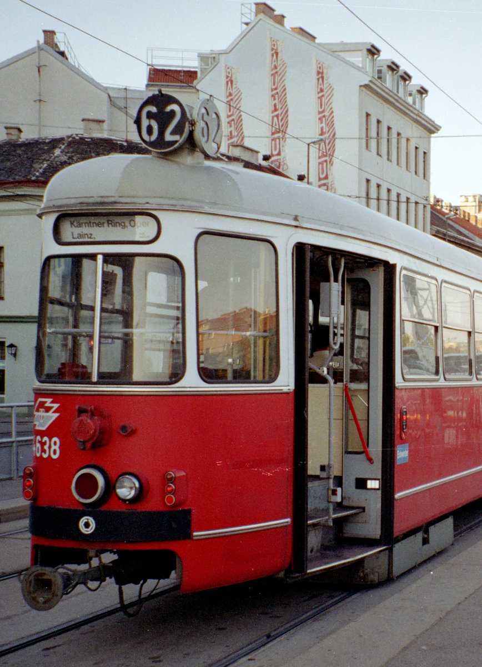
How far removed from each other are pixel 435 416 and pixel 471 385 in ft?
4.41

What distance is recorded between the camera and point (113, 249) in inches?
212

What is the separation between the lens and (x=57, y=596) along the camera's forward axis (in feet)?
16.5

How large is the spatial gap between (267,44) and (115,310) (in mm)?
42058

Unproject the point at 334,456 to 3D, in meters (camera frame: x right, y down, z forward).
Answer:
(0.74, 0.97, 7.06)

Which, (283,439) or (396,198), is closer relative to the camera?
(283,439)

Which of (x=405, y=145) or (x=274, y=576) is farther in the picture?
(x=405, y=145)

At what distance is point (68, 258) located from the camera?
5.52 metres

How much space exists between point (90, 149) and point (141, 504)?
89.5 ft

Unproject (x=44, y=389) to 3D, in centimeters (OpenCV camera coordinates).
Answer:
(-122, 35, 550)

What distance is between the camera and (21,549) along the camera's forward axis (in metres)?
8.63

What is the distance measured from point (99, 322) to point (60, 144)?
27352 mm

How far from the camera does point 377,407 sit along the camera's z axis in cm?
704

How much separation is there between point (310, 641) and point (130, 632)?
120 cm

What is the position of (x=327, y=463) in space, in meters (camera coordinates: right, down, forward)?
(0.64, 0.96, 6.52)

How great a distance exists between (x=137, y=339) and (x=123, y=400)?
369 mm

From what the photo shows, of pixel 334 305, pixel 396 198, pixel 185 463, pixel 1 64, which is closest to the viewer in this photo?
pixel 185 463

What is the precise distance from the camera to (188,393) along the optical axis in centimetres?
531

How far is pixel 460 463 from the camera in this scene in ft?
28.8

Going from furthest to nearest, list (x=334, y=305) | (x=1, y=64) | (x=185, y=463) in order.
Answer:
1. (x=1, y=64)
2. (x=334, y=305)
3. (x=185, y=463)

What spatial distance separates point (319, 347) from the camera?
7004 mm

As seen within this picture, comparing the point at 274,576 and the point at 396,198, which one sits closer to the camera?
the point at 274,576

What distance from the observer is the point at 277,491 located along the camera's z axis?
5.73 meters
